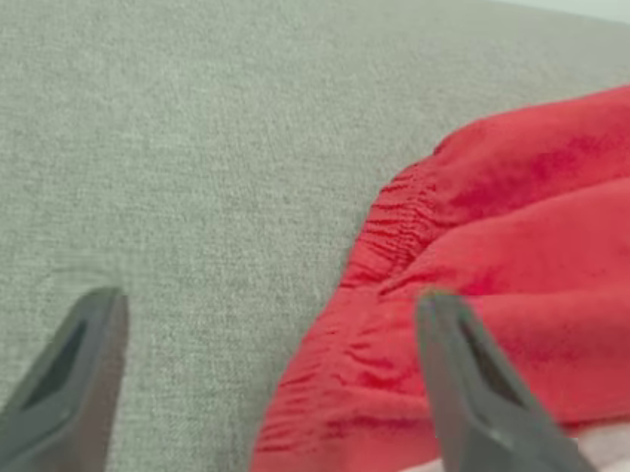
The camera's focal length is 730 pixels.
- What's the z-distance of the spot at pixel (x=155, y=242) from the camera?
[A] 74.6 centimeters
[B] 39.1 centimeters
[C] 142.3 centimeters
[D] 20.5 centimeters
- D
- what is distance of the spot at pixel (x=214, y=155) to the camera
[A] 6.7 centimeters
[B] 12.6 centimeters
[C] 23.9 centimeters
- C
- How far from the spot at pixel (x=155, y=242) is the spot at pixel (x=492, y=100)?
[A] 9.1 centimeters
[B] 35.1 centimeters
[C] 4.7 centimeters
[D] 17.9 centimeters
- D
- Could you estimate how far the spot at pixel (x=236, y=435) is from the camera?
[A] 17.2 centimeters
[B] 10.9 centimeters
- A
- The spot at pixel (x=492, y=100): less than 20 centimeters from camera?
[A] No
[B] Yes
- A
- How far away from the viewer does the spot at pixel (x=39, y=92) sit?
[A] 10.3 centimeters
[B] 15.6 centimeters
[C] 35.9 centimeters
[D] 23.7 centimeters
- D
